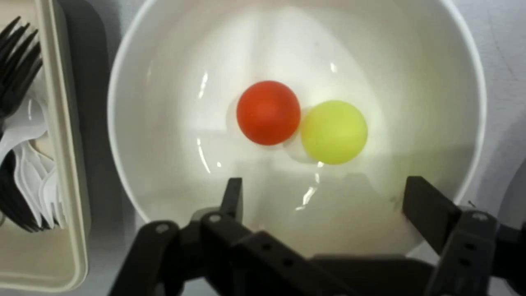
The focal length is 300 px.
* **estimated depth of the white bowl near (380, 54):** 0.182 metres
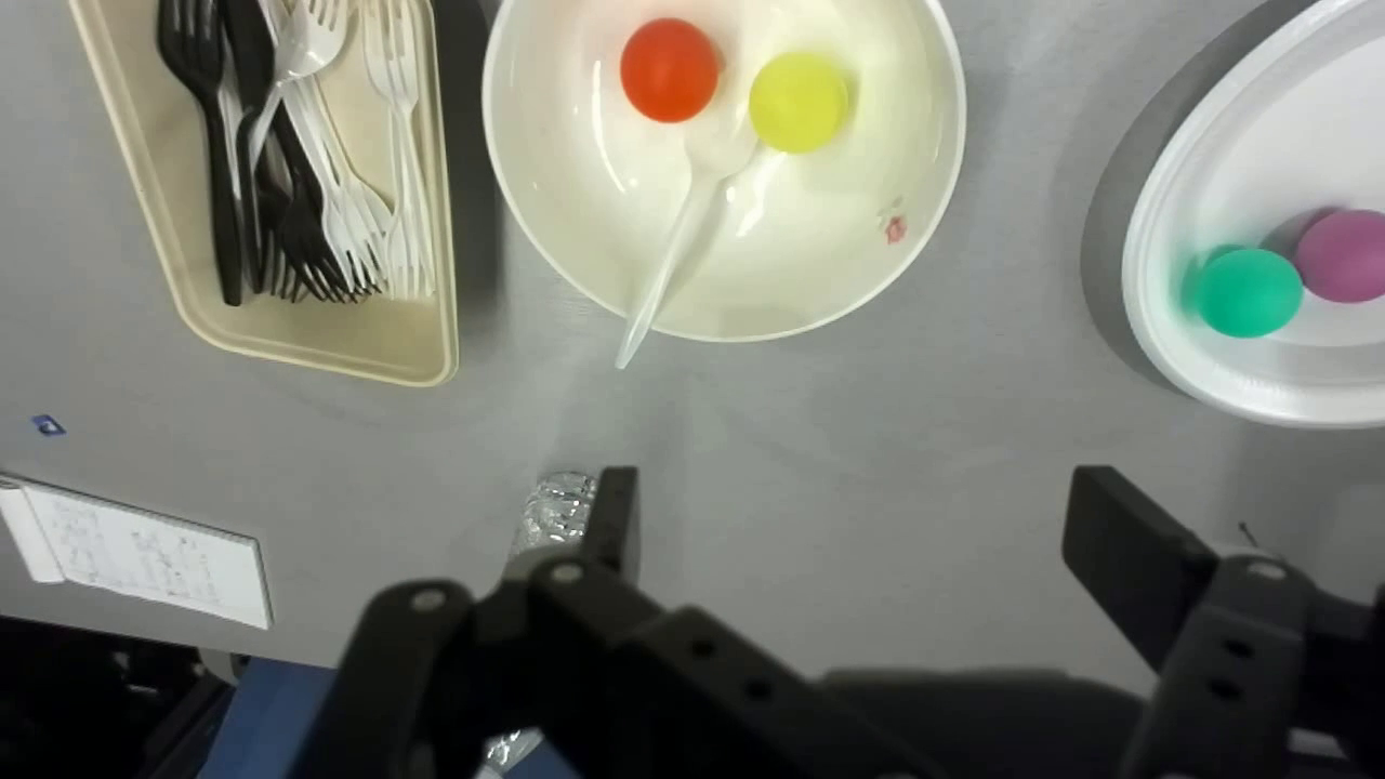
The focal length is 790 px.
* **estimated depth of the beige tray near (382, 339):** 0.429 metres
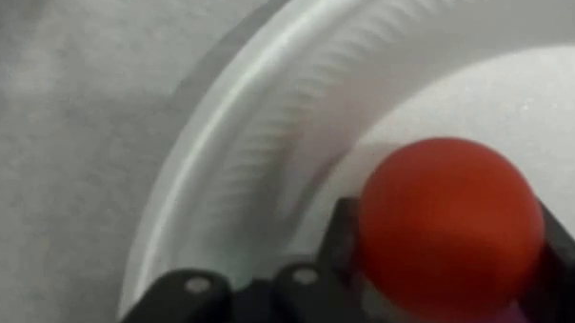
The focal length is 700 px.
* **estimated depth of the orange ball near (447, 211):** 0.142 metres
